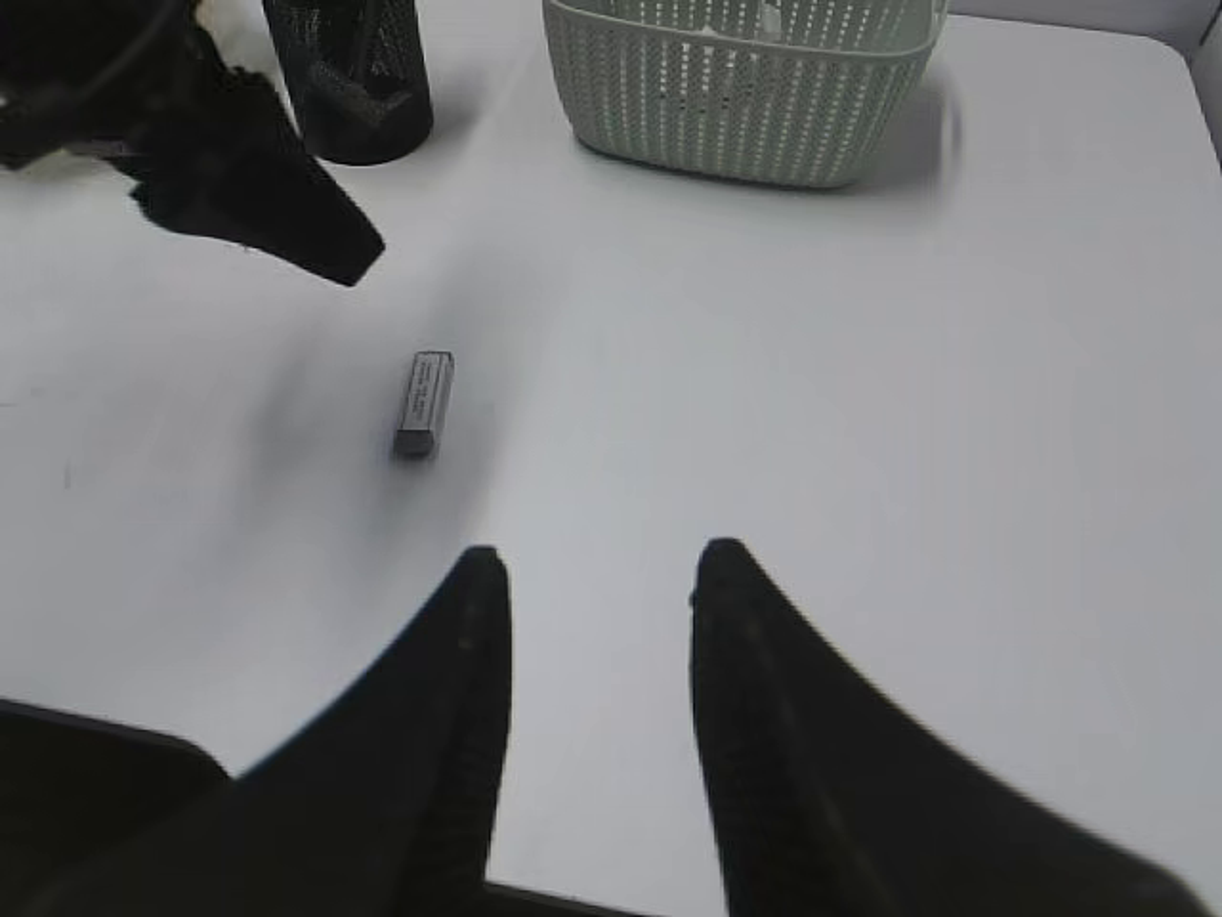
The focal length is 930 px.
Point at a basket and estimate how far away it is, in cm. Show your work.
Pixel: (753, 90)
Endpoints: (560, 93), (907, 93)
Size in the image = 907 − 560 = 347 px
Real size ≈ 17.5 cm
Depth = focal length × real size ÷ size in the image = 930 × 17.5 ÷ 347 = 46.9 cm
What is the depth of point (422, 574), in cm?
36.2
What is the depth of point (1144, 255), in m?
0.47
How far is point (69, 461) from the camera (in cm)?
39.2
